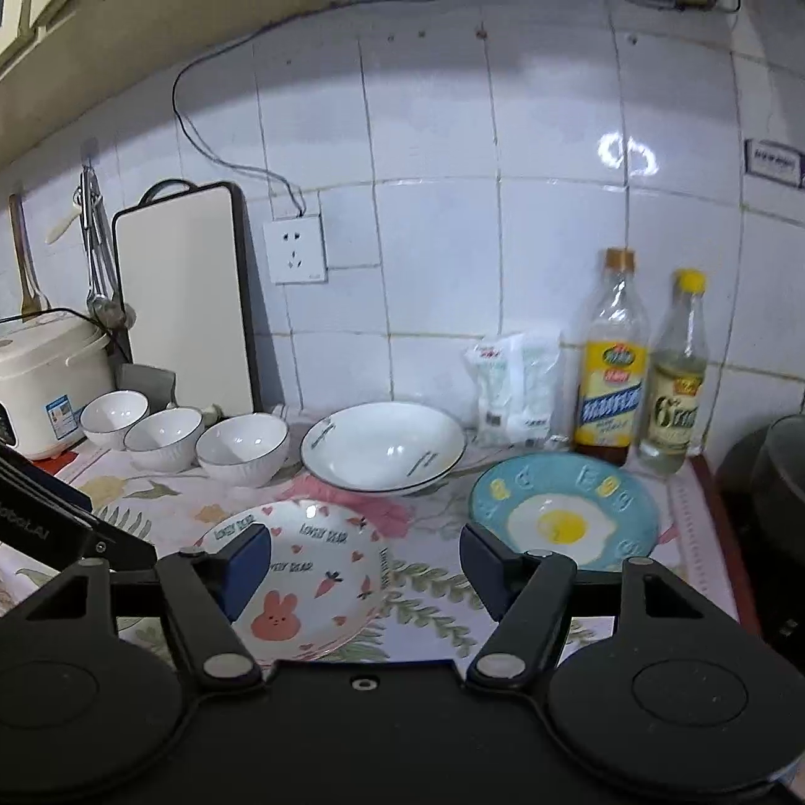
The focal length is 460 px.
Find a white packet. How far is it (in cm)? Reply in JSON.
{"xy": [513, 370], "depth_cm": 52.6}
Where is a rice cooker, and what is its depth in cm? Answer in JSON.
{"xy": [45, 370], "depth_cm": 60.0}
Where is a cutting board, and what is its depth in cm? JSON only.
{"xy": [179, 247], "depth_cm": 61.3}
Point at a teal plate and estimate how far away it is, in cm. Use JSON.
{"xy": [571, 504], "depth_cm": 45.5}
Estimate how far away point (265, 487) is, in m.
0.550
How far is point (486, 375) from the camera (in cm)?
53.7
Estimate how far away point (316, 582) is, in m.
0.405
